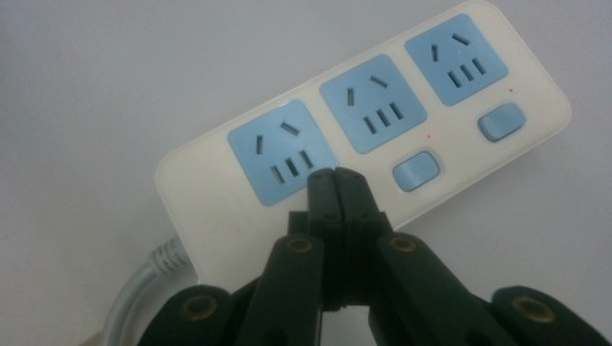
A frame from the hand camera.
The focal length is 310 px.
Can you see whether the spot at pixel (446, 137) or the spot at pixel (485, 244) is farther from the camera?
the spot at pixel (485, 244)
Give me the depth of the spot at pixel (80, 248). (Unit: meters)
roughly 0.145 m
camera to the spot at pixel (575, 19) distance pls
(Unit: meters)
roughly 0.172 m
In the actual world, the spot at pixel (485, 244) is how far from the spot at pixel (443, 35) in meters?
roughly 0.098 m
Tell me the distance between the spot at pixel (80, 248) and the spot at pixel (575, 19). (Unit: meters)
roughly 0.282 m
